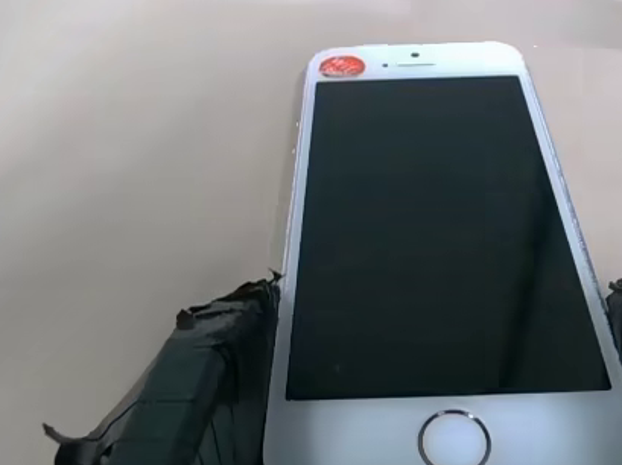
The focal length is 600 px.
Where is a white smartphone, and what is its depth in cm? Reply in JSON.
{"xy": [446, 365], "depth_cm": 8.9}
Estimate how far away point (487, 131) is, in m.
0.129
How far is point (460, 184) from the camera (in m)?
0.118
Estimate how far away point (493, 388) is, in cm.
8.7
